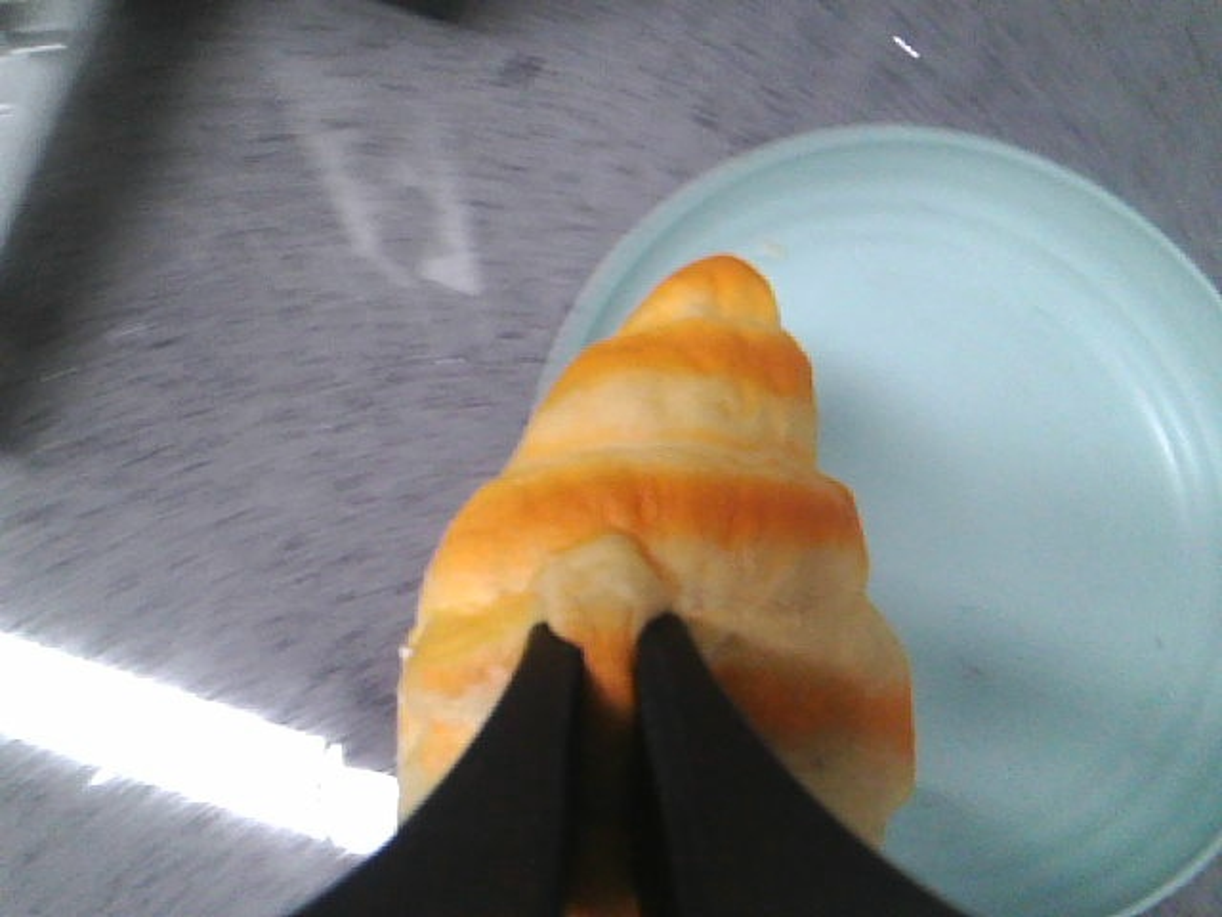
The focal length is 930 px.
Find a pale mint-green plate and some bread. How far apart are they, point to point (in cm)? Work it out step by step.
Pale mint-green plate: pixel (1012, 339), depth ≈ 26.7 cm
Bread: pixel (659, 488), depth ≈ 11.9 cm
Gap in the image plane ≈ 11.2 cm
Depth gap = 26.7 − 11.9 = 14.8 cm
Total distance = √(gap in the image plane² + depth gap²) = √(11.2² + 14.8²) = 18.6 cm
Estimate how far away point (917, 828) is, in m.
0.236
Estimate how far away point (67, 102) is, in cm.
25.9
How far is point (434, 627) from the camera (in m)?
0.122
